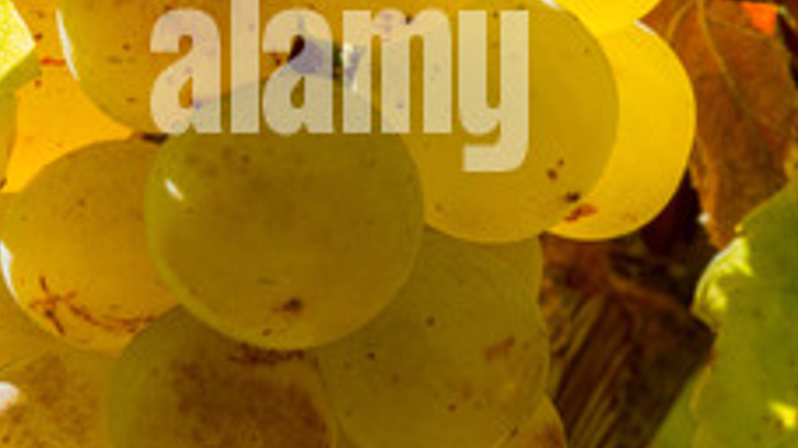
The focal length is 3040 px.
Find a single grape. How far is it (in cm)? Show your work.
Position in the image: (285, 225)
Edges: (152, 232), (421, 222)
Size in pixels = sqrt((421 - 152)^2 + (232 - 222)^2) = 269 px
Real size: about 1.6 cm
Distance from the camera = focal length * real size / size in pixels = 3040 * 1.6 / 269 = 18.1 cm
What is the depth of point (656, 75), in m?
0.203
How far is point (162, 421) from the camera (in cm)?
18.1
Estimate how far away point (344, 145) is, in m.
0.177
